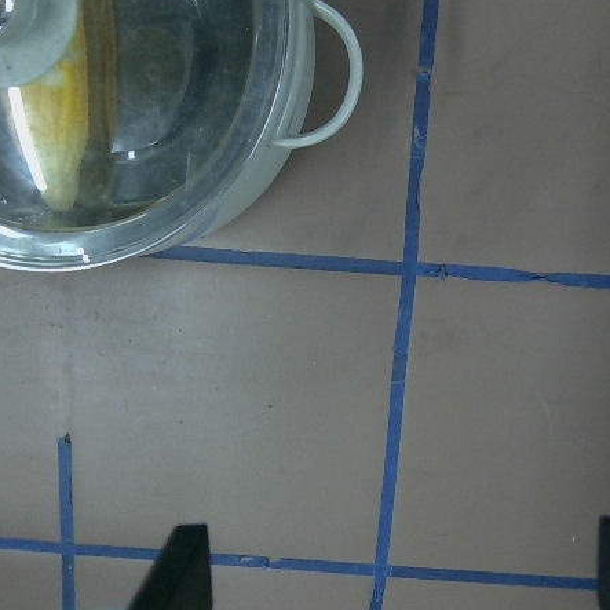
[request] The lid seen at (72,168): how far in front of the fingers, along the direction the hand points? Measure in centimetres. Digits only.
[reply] 19.8
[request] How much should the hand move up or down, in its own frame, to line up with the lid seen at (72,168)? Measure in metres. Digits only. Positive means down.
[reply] -0.109
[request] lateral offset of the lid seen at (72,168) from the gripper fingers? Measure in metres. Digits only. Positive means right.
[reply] -0.164
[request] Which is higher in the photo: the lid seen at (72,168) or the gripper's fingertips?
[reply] the lid seen at (72,168)
